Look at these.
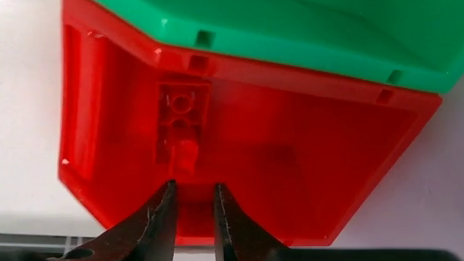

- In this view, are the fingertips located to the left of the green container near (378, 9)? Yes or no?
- Yes
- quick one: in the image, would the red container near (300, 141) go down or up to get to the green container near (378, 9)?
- Up
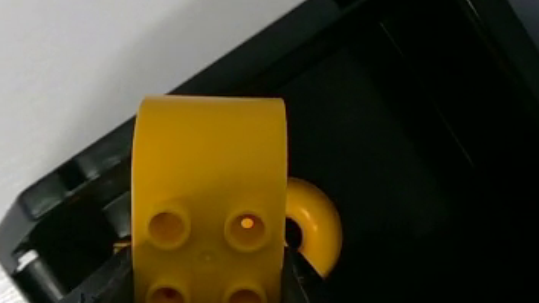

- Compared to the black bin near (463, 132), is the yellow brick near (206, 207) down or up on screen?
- Down
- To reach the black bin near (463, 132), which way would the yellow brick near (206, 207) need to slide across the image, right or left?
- Right
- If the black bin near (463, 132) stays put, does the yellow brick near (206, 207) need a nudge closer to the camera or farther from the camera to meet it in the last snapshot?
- Farther
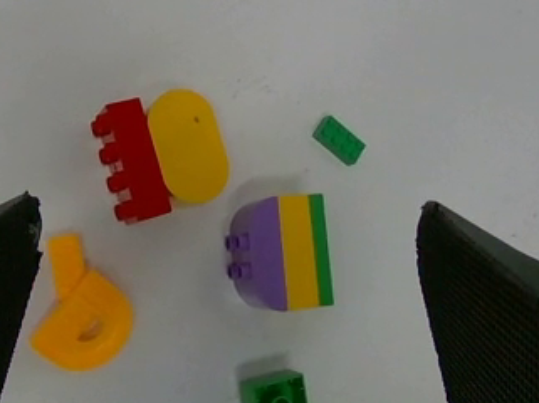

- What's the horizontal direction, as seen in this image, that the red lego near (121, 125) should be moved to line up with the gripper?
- Right
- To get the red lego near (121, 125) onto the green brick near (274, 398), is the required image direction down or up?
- Down
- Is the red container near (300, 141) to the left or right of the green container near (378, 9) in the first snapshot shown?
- Left
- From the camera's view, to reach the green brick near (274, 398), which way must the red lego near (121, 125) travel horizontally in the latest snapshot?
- Right
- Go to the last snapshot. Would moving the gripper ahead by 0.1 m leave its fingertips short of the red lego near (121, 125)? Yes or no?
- Yes
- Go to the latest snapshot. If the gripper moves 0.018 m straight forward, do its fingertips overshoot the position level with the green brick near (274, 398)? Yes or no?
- No
